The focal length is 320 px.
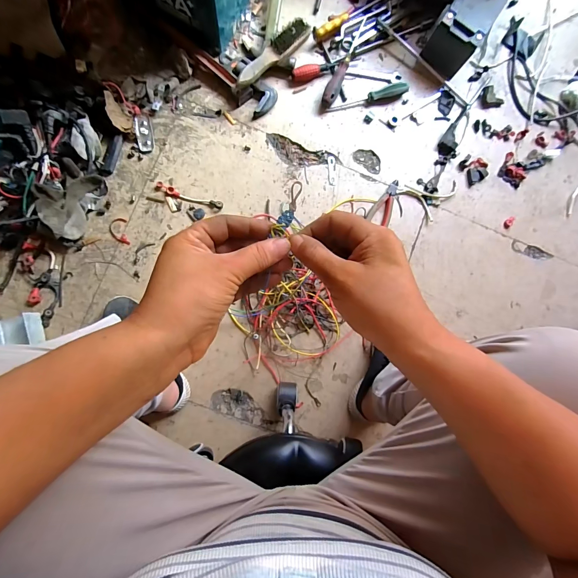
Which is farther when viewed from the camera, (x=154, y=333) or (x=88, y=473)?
(x=88, y=473)

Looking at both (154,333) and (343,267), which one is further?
(343,267)

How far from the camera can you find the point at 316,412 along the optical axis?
681 mm

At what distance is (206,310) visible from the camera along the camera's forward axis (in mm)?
213

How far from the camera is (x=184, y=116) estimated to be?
70.1cm

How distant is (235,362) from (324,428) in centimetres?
23.4

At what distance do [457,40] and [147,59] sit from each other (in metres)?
0.67

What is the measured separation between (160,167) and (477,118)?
0.74 meters

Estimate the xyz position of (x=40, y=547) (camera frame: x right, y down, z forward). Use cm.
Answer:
(-17.8, 18.5, 23.0)

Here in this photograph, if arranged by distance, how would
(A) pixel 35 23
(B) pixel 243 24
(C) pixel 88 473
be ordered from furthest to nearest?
1. (B) pixel 243 24
2. (A) pixel 35 23
3. (C) pixel 88 473

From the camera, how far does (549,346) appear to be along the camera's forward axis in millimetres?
284

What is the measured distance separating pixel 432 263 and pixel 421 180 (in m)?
0.19

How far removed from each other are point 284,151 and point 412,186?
30.3 cm

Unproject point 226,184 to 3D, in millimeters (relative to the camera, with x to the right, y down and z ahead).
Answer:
(-136, -228, 701)

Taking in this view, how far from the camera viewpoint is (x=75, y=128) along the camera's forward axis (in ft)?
2.10

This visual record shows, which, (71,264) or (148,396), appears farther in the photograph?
(71,264)

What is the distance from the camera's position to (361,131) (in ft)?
2.43

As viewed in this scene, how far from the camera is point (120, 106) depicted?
67.3 centimetres

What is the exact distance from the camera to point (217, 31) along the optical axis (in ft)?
2.17

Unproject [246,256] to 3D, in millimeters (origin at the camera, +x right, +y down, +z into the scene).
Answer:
(-32, -24, 241)

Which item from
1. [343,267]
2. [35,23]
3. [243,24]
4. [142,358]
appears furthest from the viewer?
[243,24]

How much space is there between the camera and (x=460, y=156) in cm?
75.1

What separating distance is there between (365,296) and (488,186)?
0.73 m
